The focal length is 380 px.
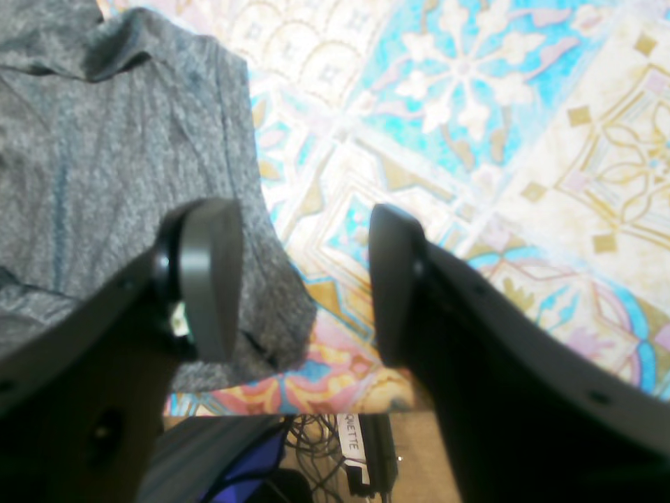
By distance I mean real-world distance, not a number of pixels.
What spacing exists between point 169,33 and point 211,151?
0.072 metres

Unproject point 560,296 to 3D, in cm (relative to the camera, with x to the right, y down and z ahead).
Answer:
(9.3, 1.9, 16.9)

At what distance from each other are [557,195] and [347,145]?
3.79 inches

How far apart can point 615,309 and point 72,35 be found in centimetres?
35.8

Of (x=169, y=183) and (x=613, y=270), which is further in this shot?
(x=169, y=183)

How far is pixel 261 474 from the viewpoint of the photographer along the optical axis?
1.659 ft

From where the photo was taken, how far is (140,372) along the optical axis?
75 millimetres

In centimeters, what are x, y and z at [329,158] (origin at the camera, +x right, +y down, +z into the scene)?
(-0.3, -4.9, 20.3)

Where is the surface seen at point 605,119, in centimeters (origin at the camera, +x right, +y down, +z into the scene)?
(10.7, -5.3, 16.3)

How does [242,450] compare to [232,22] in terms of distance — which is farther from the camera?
[242,450]

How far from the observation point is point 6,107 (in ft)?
0.982

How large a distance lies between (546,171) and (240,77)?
164mm

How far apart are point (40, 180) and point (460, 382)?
342mm

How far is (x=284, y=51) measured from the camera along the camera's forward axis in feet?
0.683

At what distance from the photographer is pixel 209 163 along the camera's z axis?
0.742 feet

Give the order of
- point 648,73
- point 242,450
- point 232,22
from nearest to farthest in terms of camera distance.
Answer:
point 648,73 < point 232,22 < point 242,450

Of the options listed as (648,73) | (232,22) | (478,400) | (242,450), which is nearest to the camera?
(478,400)

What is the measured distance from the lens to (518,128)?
0.173 meters

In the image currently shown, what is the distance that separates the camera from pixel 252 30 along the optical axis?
0.214 metres

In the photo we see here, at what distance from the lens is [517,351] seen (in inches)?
2.54

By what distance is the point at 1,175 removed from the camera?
0.305 meters

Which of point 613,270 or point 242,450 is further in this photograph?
point 242,450
